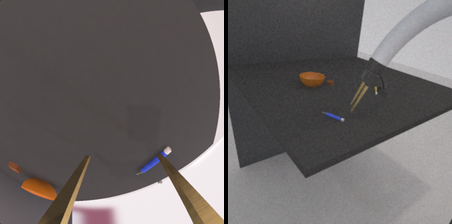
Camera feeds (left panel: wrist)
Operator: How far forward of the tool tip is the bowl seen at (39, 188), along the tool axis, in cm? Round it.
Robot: 2
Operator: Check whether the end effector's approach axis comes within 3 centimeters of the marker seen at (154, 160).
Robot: no
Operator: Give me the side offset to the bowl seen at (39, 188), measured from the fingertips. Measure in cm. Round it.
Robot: 21 to the left
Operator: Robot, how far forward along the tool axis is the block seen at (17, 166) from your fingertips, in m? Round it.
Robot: 0.02
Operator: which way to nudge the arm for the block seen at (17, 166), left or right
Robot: left
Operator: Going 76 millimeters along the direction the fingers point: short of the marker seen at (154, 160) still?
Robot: no
